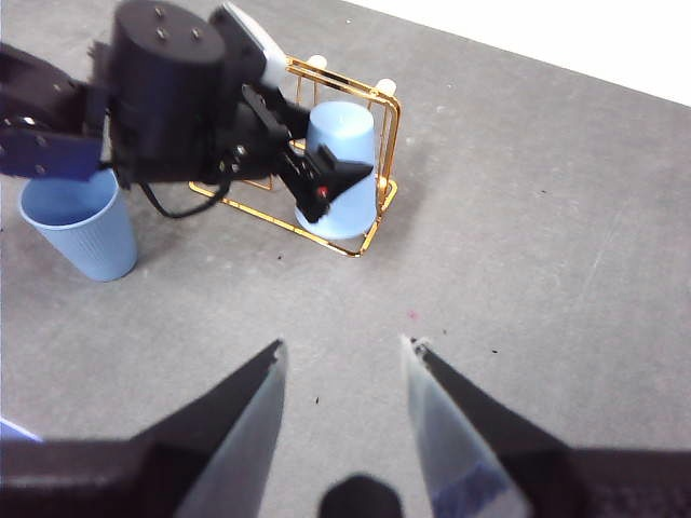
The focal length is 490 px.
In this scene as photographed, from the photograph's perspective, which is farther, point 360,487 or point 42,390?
point 42,390

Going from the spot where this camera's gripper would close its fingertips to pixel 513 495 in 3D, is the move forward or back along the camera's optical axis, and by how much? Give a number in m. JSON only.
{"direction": "back", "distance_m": 0.063}

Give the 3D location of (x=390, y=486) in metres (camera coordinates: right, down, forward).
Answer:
(0.030, 0.190, 0.404)

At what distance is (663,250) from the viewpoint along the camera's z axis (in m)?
0.584

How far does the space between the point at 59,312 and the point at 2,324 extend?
5.1 cm

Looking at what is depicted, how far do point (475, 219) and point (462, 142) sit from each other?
5.14 inches

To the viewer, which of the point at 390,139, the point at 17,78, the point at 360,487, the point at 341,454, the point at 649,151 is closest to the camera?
the point at 17,78

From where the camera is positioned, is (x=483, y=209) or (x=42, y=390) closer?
(x=42, y=390)

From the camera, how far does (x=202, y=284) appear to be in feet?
1.669

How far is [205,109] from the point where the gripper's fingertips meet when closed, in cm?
21.0

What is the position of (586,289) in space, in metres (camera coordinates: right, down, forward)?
(0.259, 0.036, 0.545)

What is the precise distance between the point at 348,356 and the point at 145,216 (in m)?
0.280

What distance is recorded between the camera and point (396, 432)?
44.5 centimetres

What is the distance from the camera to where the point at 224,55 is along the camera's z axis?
10.98 inches

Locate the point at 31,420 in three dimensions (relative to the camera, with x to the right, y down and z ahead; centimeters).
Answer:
(-27.8, 14.1, 42.1)

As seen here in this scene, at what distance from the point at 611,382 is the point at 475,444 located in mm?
476

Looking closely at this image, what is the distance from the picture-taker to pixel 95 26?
0.731 m

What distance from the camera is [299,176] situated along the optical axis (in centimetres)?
35.0

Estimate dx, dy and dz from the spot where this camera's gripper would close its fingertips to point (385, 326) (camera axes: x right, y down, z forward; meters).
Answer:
(0.033, 0.045, 0.367)

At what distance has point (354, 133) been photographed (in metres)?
0.363

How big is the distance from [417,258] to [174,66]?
0.352 m

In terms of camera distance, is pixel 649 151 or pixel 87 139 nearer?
pixel 87 139

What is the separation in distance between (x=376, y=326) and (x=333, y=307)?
49mm

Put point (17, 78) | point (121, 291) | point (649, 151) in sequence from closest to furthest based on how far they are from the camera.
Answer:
point (17, 78) → point (121, 291) → point (649, 151)

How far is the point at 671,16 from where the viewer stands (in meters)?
0.668

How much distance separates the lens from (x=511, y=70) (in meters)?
0.758

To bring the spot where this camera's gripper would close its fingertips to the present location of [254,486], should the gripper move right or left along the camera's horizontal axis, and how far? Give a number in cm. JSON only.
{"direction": "left", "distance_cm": 2.0}
